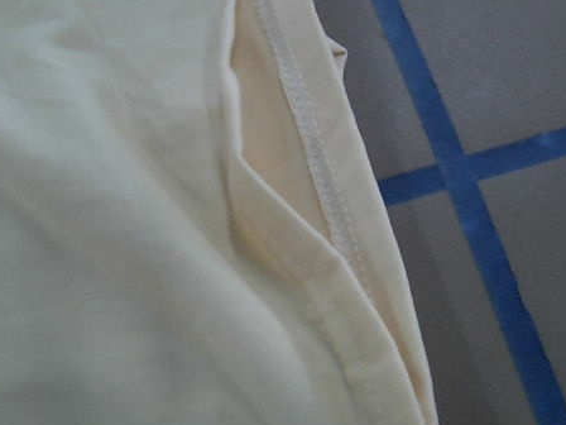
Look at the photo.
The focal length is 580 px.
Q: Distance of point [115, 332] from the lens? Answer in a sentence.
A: Looking through the camera, point [115, 332] is about 0.175 meters away.
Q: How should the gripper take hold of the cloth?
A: Gently pinch one fabric edge
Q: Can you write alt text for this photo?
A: A close-up of pale cream fabric with a gaping stitched edge, lying on a grey surface marked with crossing blue strips.
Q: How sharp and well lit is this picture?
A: The picture is rather soft and dimly lit, with the fabric looking a little blurry.
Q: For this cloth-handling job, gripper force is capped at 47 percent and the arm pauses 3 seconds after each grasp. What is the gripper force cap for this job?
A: The gripper force is capped at 47 percent.
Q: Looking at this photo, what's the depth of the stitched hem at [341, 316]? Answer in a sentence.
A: The camera is separated from the stitched hem at [341, 316] by 0.165 meters.
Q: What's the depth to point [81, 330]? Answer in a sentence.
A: Seen from the camera, point [81, 330] lies at a depth of 0.176 meters.
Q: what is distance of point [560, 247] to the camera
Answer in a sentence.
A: As far as I can tell, point [560, 247] is 0.172 meters from the camera.
